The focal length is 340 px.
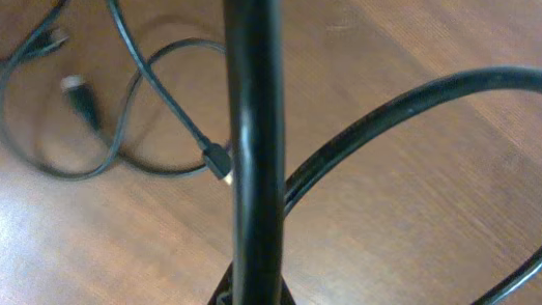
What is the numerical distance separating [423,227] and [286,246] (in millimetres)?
141

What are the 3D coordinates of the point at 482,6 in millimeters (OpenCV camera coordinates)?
(206, -142, 335)

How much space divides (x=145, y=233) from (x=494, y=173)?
1.170 feet

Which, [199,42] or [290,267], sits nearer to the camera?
[199,42]

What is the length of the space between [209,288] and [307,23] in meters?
0.28

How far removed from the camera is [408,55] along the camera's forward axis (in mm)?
333

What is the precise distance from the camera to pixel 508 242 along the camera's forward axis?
1.163 ft

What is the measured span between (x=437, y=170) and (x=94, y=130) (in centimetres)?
33.8

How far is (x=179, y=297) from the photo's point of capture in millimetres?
330

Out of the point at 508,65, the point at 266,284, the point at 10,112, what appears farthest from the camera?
the point at 508,65

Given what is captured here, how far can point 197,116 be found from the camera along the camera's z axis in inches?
12.58

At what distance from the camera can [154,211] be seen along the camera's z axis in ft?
1.06

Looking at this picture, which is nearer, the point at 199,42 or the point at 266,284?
the point at 266,284

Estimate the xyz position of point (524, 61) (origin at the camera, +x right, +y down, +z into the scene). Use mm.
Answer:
(252, -90, 342)

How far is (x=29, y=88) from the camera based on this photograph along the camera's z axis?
0.30 m

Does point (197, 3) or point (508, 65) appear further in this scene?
point (508, 65)

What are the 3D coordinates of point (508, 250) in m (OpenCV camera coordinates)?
(0.248, 0.103, 0.355)

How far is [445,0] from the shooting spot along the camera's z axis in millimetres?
332

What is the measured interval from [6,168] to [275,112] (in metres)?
0.36

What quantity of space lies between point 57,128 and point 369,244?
324 millimetres

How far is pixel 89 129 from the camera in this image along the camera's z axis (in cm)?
31.2

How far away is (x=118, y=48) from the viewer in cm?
31.0

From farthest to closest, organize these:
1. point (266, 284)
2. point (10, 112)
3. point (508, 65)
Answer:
point (508, 65)
point (10, 112)
point (266, 284)
